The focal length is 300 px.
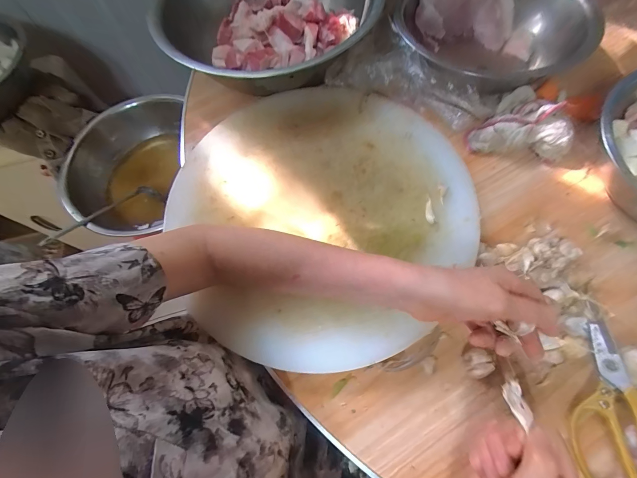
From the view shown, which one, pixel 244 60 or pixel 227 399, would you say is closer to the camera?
pixel 227 399

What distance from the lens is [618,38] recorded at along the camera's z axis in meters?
0.51

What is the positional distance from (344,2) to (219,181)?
415 mm

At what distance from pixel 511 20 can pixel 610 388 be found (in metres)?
0.57

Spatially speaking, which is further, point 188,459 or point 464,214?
point 464,214

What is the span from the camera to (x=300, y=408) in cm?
34.9

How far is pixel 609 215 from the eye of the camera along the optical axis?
1.329 ft

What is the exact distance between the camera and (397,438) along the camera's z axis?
1.092 feet

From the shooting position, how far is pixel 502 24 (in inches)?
20.30

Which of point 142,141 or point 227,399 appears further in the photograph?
point 142,141

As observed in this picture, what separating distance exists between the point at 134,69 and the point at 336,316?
954 mm

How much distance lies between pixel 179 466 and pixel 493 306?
27.4 centimetres

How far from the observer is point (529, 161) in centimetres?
44.6

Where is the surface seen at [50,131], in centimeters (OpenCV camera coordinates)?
(-57.7, -23.2, 64.6)

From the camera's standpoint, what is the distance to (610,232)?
397 mm

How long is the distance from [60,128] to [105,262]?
61.4 cm

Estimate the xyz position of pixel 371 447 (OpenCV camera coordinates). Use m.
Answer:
(0.058, 0.230, 0.331)

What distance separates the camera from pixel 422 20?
0.52 meters

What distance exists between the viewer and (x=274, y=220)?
0.41m

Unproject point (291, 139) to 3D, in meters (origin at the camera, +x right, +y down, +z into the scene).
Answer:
(-0.041, -0.152, 0.458)

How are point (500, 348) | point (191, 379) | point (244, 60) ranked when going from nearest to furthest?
point (191, 379) → point (500, 348) → point (244, 60)

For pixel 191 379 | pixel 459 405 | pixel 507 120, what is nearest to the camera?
pixel 191 379

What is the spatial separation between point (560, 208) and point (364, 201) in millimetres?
273
